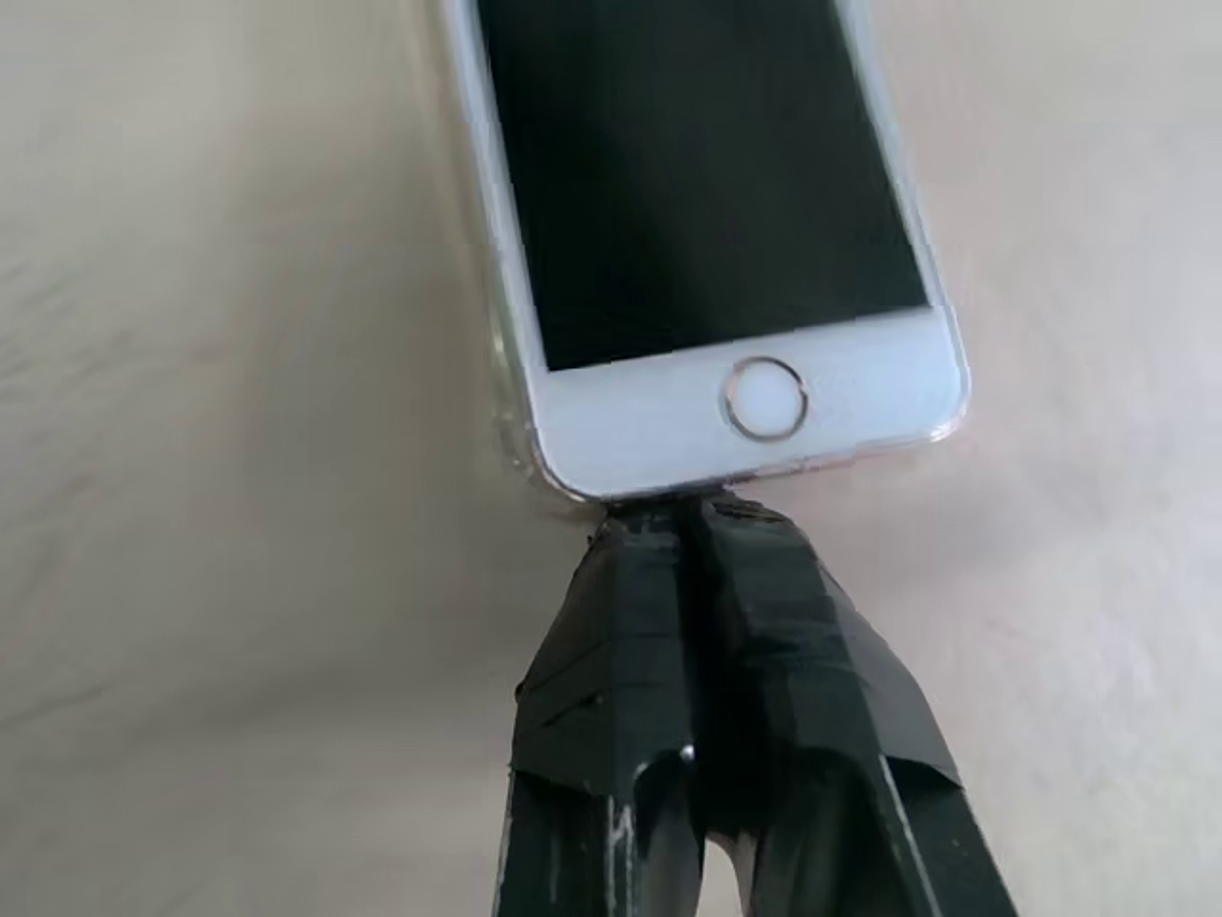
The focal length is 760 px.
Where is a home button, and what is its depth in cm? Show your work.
Pixel: (764, 402)
Edges: (728, 381), (803, 419)
Size in the image = sqrt((803 - 728)^2 + (419 - 381)^2) = 84 px
True size: about 1.1 cm
Distance = focal length * true size / size in the image = 760 * 1.1 / 84 = 10.0 cm
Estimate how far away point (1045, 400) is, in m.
0.121
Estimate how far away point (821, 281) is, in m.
0.101
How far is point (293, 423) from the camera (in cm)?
9.8
